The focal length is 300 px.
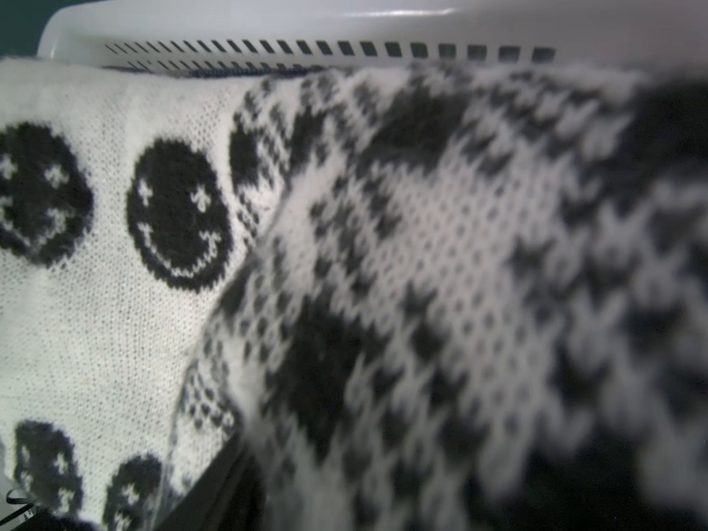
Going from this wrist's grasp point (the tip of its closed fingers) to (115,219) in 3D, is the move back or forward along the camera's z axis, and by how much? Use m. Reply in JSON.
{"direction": "forward", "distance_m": 0.029}

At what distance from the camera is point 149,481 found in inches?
5.44

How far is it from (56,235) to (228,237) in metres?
0.089

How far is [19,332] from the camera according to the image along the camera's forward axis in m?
0.133

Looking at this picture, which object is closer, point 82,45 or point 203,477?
point 203,477

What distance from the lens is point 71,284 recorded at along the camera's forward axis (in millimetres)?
130

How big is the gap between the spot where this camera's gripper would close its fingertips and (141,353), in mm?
102

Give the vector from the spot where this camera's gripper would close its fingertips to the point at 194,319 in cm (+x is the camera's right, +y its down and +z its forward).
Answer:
(-6.4, -2.8, 3.1)

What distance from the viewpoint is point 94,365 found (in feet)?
0.451

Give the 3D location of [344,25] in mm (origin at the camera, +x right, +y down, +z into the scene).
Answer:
(-4, -88, 116)

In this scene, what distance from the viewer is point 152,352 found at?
0.132m

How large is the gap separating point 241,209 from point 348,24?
0.079 metres

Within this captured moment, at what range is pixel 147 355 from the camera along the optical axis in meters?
0.133

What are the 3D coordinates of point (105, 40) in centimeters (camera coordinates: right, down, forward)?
(-14.3, -12.1, 15.8)

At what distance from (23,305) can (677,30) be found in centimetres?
26.2

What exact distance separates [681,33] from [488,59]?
0.047m

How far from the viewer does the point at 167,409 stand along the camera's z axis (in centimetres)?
13.4

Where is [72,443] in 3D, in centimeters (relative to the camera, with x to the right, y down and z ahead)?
(-14.8, 8.7, 14.4)

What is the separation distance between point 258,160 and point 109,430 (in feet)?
0.493

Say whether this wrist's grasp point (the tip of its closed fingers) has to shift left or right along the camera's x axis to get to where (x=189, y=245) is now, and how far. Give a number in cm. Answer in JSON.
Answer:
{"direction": "left", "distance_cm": 6.3}

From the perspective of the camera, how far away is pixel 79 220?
0.412 ft

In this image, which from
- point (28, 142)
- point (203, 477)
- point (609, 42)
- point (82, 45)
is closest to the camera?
point (203, 477)

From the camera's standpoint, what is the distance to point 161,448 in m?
0.138

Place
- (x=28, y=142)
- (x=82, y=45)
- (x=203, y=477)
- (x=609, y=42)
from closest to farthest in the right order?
(x=203, y=477) < (x=609, y=42) < (x=28, y=142) < (x=82, y=45)

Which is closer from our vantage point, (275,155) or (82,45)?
(275,155)

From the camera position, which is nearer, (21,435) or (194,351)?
(194,351)
